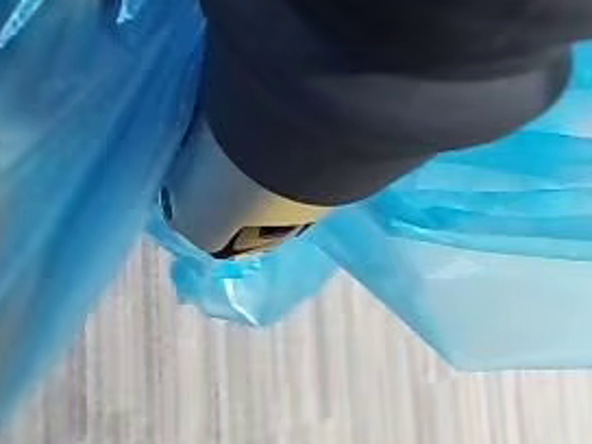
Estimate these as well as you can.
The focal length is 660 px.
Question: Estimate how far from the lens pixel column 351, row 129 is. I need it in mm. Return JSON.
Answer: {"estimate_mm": 86}

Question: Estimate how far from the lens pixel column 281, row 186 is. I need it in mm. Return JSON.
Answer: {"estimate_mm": 92}

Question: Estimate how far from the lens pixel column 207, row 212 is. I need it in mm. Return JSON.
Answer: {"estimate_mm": 113}

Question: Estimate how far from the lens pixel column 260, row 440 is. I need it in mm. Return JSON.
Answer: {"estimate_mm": 983}

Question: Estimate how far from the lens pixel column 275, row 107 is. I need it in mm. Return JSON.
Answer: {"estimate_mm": 87}

